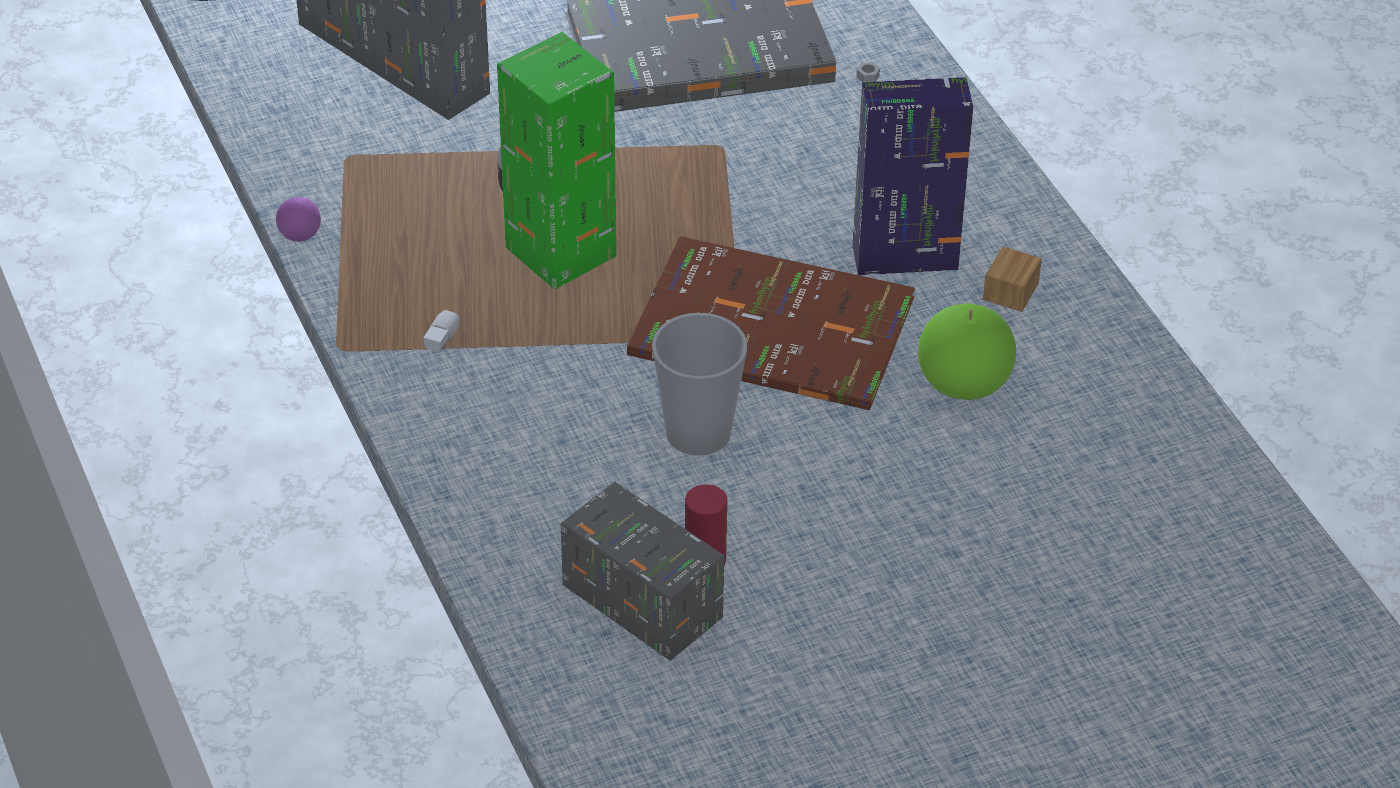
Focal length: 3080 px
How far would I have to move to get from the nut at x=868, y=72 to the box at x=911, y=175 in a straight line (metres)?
0.30m
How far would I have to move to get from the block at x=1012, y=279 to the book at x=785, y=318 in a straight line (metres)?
0.20m
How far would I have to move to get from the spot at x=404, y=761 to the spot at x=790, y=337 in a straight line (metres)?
0.74m
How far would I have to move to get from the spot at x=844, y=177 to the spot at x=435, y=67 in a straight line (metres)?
0.39m
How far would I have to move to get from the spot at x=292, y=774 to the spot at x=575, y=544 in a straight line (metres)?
0.82m
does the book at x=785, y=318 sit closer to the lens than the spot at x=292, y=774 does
Yes
